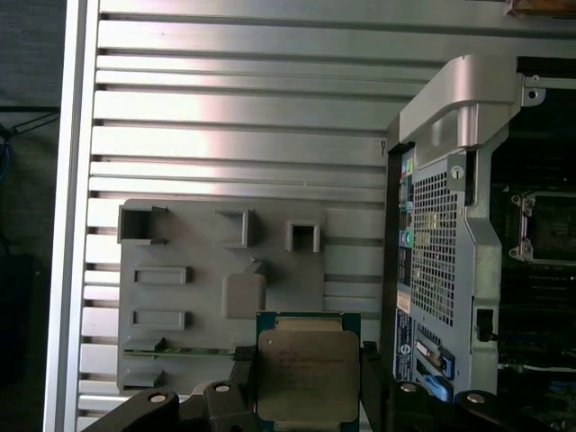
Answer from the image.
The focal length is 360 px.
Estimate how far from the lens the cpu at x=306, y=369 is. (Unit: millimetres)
149 millimeters
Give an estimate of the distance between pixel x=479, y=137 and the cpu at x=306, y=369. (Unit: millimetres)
176 millimeters
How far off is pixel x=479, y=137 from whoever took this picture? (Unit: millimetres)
222 millimeters
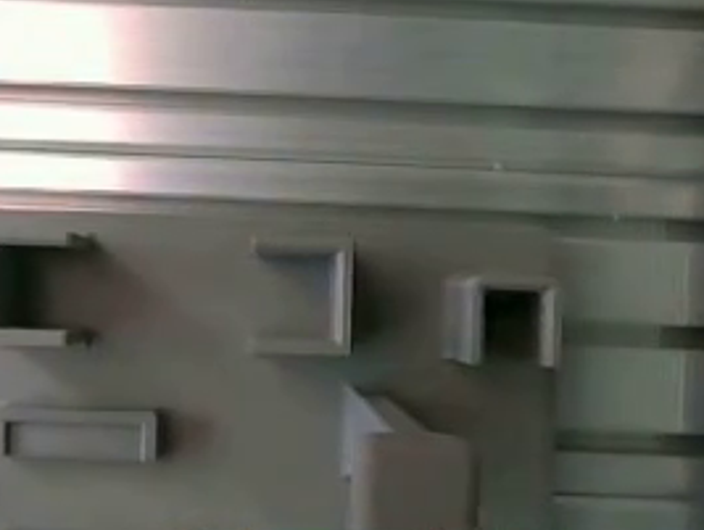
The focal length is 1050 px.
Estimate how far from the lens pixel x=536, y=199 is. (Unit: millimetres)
396 millimeters
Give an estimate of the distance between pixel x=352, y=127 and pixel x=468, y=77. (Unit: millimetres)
47 millimeters
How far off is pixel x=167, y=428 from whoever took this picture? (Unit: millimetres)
377 millimeters
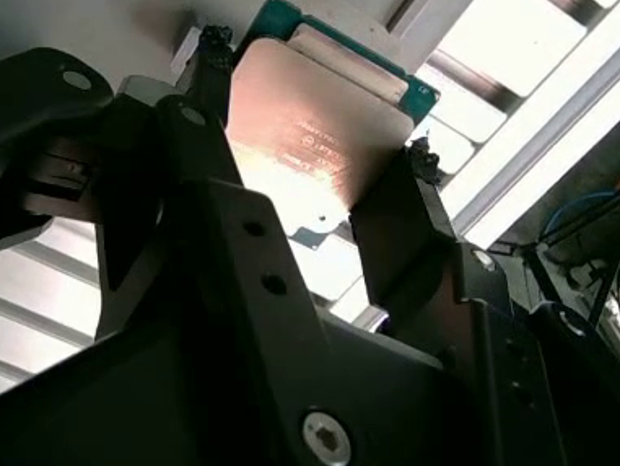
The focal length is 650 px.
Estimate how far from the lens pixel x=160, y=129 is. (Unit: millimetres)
101 millimeters
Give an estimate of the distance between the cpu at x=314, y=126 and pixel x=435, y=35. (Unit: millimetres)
92 millimeters
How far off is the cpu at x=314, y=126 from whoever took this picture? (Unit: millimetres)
142 millimeters
